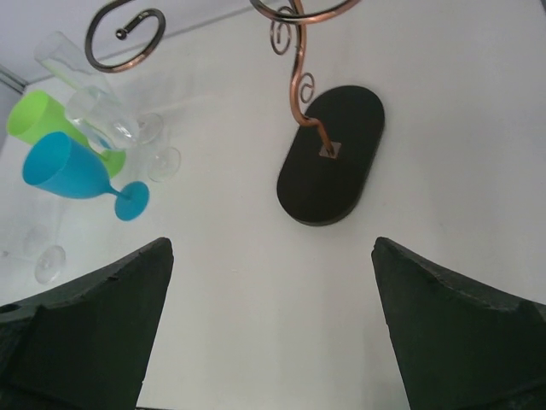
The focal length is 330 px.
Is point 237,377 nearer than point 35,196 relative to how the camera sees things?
Yes

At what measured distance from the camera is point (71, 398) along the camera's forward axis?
0.077m

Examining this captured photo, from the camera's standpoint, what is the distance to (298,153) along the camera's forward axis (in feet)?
1.596

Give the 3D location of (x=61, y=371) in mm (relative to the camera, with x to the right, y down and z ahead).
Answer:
(-47, 37, 72)

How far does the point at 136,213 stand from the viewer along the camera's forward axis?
0.572 metres

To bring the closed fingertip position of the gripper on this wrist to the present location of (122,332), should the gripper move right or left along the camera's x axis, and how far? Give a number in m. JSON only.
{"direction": "left", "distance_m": 0.045}

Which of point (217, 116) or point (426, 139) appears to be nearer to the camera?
point (426, 139)

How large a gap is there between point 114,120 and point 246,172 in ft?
0.659

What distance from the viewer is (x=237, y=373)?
0.417m

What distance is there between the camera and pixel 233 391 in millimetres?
411

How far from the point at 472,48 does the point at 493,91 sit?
0.081 meters

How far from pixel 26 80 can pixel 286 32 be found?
0.763 m

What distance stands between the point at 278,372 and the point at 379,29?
20.94 inches

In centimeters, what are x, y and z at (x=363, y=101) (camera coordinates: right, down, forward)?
(12.6, -15.0, 48.0)

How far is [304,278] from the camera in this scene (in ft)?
1.418

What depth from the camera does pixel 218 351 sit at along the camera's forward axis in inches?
17.15

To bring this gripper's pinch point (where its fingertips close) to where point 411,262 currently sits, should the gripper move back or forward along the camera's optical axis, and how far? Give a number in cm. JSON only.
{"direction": "back", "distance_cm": 4.1}

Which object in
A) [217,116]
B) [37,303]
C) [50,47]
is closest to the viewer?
[37,303]

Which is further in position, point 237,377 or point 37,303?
point 237,377

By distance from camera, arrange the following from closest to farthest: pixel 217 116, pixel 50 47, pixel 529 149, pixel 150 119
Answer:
pixel 529 149, pixel 50 47, pixel 217 116, pixel 150 119

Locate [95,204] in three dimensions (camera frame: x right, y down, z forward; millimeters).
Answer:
(-338, 0, 619)

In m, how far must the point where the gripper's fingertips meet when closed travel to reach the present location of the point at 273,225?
0.326

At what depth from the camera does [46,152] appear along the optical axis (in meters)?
0.469

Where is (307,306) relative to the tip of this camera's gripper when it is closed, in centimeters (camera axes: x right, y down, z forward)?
(4.2, 11.0, 26.8)

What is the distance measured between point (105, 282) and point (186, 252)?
0.429 metres

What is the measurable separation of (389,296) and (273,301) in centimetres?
32.4

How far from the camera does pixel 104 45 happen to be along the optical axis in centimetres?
79.5
